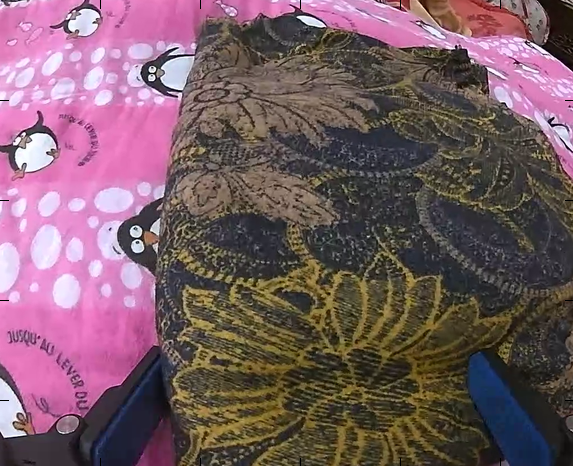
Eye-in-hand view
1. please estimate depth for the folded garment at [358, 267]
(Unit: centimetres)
approx. 10.2 centimeters
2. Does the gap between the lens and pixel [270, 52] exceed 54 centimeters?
no
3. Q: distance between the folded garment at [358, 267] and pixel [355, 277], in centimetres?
approx. 0.4 centimeters
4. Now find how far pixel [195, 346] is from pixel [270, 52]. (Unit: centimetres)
approx. 21.1 centimeters
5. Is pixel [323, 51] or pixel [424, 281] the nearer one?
pixel [424, 281]
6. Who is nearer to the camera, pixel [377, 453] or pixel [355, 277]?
pixel [377, 453]
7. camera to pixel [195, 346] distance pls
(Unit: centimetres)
approx. 8.6 centimeters
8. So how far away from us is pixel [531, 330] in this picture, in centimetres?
approx. 9.7 centimeters
